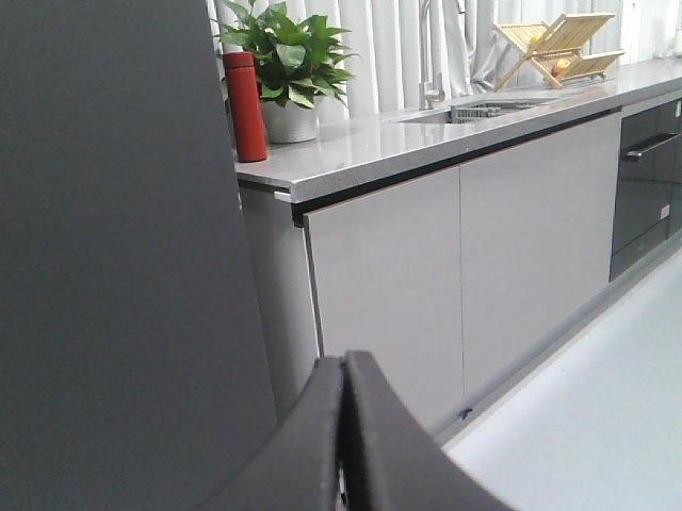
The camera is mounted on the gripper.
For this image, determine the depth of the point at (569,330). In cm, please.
183.0

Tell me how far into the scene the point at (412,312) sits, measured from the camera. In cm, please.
123.8

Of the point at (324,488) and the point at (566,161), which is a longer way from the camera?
point at (566,161)

